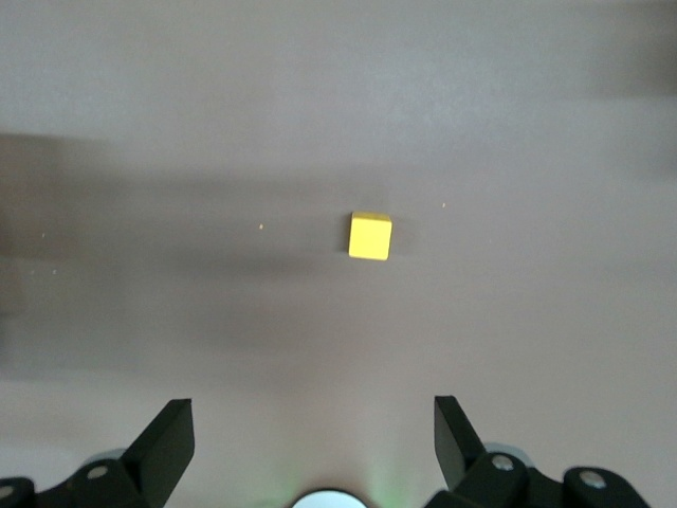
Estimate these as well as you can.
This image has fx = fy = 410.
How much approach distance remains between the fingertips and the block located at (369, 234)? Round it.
36 cm
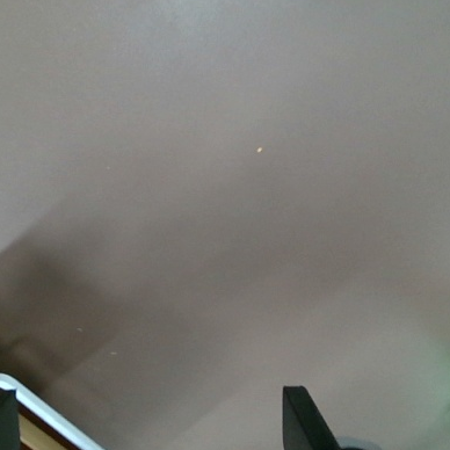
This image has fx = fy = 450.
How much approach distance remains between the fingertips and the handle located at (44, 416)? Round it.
25 cm
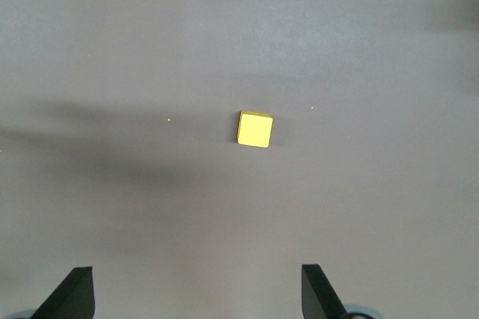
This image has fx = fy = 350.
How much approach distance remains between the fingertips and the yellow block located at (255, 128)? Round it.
41 cm
